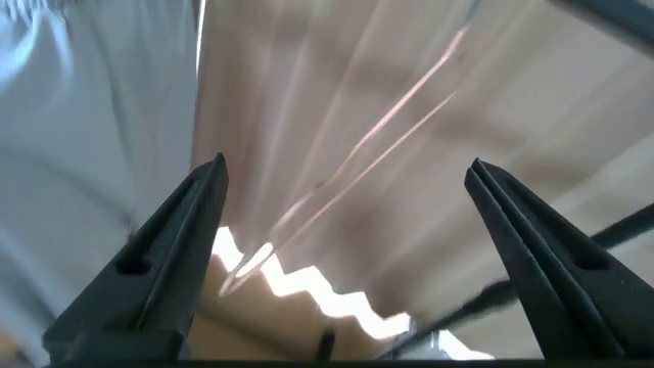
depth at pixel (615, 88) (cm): 49.5
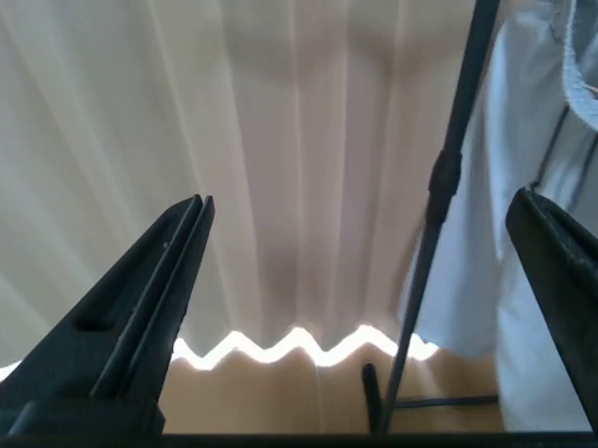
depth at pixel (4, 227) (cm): 75.8
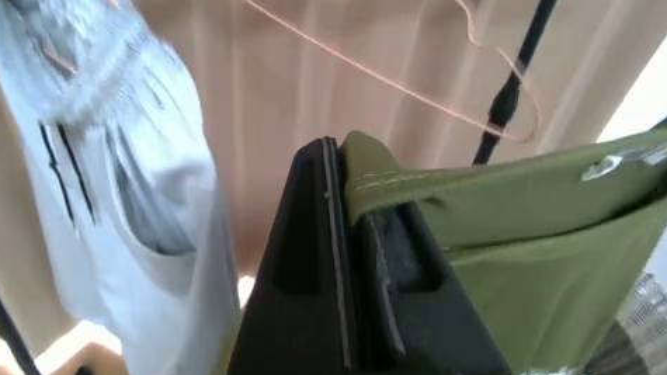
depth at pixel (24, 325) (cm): 91.2
